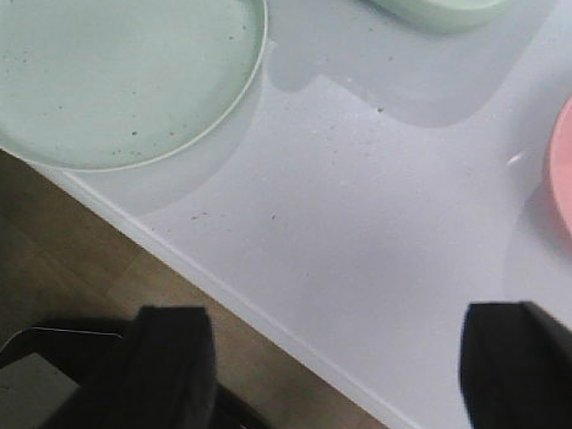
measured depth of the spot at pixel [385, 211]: 13.4 inches
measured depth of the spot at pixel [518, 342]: 3.8 inches
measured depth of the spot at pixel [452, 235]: 13.3 inches
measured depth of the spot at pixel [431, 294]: 13.0 inches
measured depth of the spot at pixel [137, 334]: 4.1 inches
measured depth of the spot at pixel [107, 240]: 44.8 inches
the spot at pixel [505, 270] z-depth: 13.0 inches
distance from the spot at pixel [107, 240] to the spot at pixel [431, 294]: 35.6 inches
